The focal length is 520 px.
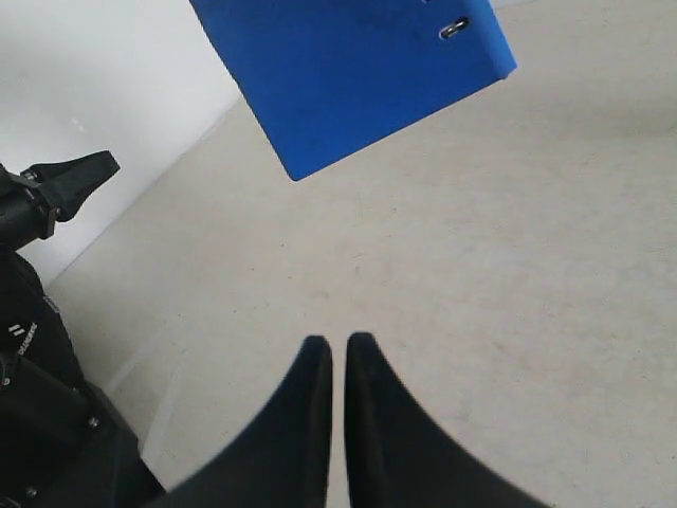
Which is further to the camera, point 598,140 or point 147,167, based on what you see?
point 147,167

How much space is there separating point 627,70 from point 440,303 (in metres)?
0.302

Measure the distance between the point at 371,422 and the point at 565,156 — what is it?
1.459 ft

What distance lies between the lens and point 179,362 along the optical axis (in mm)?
551

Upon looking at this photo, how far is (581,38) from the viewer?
1.939 feet

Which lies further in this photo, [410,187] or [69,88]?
[69,88]

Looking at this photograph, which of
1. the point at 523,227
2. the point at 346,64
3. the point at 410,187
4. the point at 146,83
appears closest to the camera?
the point at 346,64

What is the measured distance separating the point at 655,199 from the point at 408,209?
21.7 centimetres

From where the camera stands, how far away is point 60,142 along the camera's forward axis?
0.873 meters

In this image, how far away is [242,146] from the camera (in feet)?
2.965

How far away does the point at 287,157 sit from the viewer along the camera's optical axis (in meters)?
0.293

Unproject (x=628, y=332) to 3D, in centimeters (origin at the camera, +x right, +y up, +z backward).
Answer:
(18.0, -6.2, -32.5)

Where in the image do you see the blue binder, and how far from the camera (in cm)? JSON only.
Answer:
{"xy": [350, 73], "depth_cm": 25.5}

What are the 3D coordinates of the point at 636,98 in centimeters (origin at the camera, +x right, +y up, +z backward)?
(26.8, 11.9, -47.2)

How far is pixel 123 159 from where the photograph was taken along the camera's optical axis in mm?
946

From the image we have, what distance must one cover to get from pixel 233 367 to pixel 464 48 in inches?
14.77

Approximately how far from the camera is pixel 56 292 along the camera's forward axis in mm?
869

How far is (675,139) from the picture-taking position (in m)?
0.415
